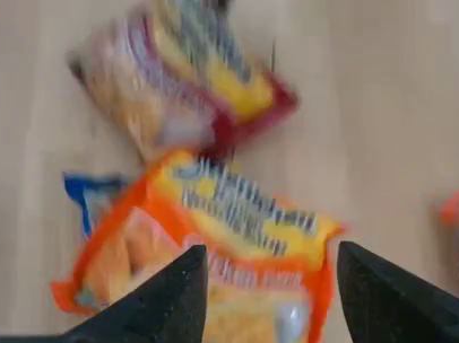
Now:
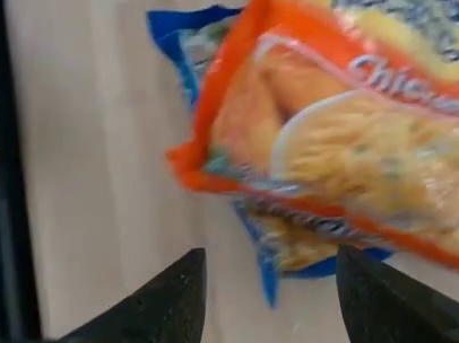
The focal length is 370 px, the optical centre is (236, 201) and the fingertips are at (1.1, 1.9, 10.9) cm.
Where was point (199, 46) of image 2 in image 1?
[97, 201]
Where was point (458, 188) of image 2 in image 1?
[241, 334]
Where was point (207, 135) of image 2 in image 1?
[82, 277]
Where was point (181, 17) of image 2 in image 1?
[88, 182]
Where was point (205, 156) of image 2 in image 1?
[78, 288]
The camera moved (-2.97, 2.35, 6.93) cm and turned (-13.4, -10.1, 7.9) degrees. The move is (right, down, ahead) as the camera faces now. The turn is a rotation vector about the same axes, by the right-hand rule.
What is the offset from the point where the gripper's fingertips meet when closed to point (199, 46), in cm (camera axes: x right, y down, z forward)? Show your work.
Same point in image 1: (97, 201)
Lens distortion: small
Without the rotation = (97, 201) rotated by (13.4, 10.1, -7.9) degrees = (161, 130)
Parallax in y = 130 - 46 = 84 px
Pixels from centre = 130 - 201 = -71 px
Depth = (focal length * move down - pixels from centre * move ahead) / parallax = (370 * 2.35 - (-71) * 6.93) / 84 = (869.5 - (-492.03)) / 84 = 1361.53 / 84 = 16.2 cm
Right of the camera = (x - centre x) * depth / focal length = (199 - 236) * 16.2 / 370 = -1.6 cm
Down from the camera = (y - centre y) * depth / focal length = (46 - 201) * 16.2 / 370 = -6.8 cm
Offset = (right, down, depth) - fingertips = (-1.6, -6.8, 16.2) - (1.1, 1.9, 10.9) = (-2.7, -8.7, 5.3) cm
Between the fingers? no
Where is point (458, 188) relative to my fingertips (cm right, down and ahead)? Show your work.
Same point in image 1: (241, 334)
Lens distortion: small
Without the rotation = (241, 334) rotated by (13.4, 10.1, -7.9) degrees = (317, 238)
Parallax in x = 317 - 458 = -141 px
Pixels from centre = 317 - 236 = 81 px
Depth = (focal length * move right - pixels from centre * move ahead) / parallax = (370 * (-2.97) - 81 * 6.93) / (-141) = (-1098.9 - 561.33) / (-141) = -1660.23 / (-141) = 11.8 cm
Right of the camera = (x - centre x) * depth / focal length = (458 - 236) * 11.8 / 370 = 7.1 cm
Down from the camera = (y - centre y) * depth / focal length = (188 - 201) * 11.8 / 370 = -0.4 cm
Offset = (right, down, depth) - fingertips = (7.1, -0.4, 11.8) - (1.1, 1.9, 10.9) = (6.0, -2.3, 0.9) cm
Between the fingers? no
